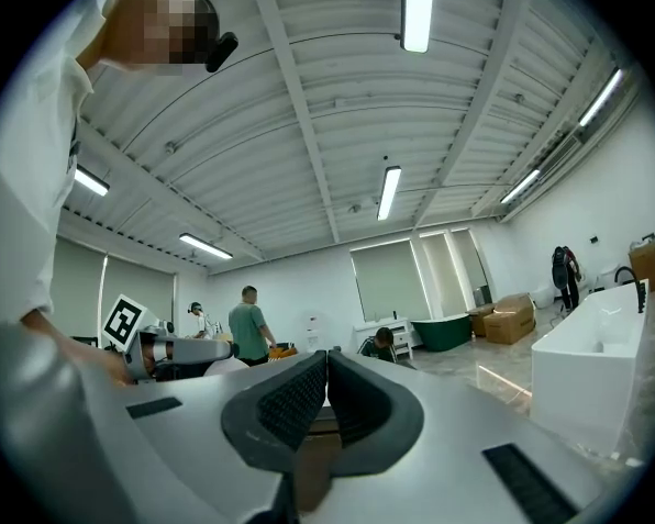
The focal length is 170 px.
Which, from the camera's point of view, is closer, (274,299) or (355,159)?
(355,159)

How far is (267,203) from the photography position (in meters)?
2.447

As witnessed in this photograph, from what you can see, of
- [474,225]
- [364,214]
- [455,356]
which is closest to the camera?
[455,356]

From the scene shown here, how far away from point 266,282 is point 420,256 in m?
3.837

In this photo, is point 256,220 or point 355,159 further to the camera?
point 256,220

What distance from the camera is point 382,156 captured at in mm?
1920

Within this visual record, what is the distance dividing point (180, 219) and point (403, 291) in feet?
14.620

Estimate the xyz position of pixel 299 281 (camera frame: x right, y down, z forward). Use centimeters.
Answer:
(-67.4, 47.5, 392.3)

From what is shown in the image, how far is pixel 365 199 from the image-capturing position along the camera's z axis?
2367mm

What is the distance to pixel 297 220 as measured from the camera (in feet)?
9.985

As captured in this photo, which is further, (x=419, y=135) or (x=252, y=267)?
(x=252, y=267)

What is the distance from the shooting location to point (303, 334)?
11.655ft

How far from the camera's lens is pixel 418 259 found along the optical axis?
3.689m

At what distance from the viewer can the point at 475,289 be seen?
332.6 cm

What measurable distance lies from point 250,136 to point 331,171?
43.04 inches

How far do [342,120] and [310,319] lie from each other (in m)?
3.345

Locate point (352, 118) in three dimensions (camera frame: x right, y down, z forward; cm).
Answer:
(25.3, -147.9, 139.6)

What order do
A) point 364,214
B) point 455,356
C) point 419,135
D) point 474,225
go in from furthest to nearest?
point 474,225, point 364,214, point 455,356, point 419,135

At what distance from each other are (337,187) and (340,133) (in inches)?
34.35

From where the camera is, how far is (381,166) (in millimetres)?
2082

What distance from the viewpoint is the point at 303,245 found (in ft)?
12.907

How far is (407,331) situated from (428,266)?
1.687 m

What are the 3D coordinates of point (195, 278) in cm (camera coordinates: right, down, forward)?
(-358.3, 41.6, 376.8)
